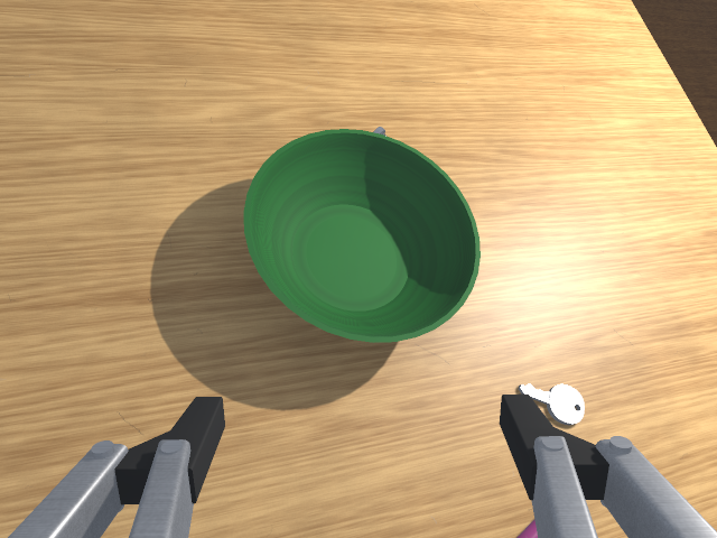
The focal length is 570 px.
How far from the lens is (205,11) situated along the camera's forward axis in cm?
41.5

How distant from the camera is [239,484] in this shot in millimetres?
280

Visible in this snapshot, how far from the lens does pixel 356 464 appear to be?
29.9 centimetres

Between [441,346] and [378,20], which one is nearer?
[441,346]

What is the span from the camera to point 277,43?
419mm

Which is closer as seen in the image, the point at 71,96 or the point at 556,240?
the point at 71,96

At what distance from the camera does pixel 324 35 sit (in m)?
0.436

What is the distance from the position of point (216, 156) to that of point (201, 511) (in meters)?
0.209

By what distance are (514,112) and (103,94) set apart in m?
0.301

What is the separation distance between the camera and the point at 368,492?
29.4 centimetres

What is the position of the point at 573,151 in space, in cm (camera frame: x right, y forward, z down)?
(17.1, 45.0, -9.3)

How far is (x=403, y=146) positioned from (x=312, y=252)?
0.088 meters

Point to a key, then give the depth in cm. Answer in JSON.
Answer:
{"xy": [559, 401], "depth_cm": 34.2}

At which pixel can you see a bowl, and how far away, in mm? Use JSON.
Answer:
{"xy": [362, 235], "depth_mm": 359}

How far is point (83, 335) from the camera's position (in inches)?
11.54

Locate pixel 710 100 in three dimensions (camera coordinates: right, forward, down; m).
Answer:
(1.344, 2.142, -0.643)

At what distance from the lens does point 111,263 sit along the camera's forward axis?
12.34 inches

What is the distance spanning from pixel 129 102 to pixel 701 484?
0.430 meters
